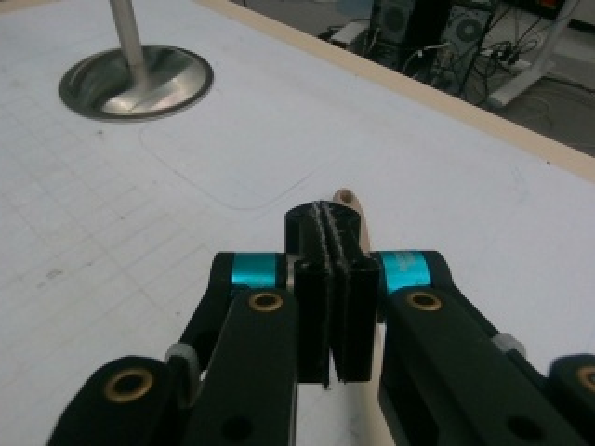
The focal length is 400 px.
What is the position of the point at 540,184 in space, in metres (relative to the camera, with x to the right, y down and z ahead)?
(0.186, -0.029, 0.319)

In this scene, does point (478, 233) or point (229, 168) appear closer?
point (478, 233)

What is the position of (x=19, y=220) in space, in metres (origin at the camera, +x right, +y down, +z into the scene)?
(-0.188, -0.002, 0.261)

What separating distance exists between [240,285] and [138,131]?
29.6 centimetres

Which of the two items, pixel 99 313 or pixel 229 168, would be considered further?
pixel 229 168

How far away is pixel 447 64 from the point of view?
5.281 feet

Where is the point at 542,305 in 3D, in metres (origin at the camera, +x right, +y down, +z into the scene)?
(0.143, 0.049, 0.244)

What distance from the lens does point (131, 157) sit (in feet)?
1.02

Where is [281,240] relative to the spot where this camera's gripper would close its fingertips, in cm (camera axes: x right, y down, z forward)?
(-1.4, 0.3, 15.2)

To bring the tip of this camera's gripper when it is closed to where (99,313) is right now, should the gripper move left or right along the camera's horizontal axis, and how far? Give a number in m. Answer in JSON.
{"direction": "left", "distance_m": 0.114}

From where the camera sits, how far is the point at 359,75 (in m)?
0.42

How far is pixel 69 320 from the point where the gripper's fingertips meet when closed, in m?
0.17

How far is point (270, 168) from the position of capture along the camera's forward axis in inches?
12.33

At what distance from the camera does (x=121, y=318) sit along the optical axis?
219 millimetres

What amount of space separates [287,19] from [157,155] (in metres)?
2.13

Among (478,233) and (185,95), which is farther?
(185,95)

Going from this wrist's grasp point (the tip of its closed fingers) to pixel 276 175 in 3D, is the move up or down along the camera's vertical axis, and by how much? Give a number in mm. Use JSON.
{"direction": "up", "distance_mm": 44}

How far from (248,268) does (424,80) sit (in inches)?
70.64

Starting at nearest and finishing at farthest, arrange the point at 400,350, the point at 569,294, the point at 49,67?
the point at 400,350
the point at 569,294
the point at 49,67

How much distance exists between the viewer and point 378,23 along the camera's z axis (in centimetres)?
157.8

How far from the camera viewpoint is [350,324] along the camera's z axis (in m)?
0.08

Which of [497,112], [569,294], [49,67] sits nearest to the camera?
[569,294]

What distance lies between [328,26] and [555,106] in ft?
3.76

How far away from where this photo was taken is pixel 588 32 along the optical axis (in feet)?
7.04

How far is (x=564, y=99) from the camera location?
5.529 ft

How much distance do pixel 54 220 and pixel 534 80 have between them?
1868mm

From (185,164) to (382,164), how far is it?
0.509ft
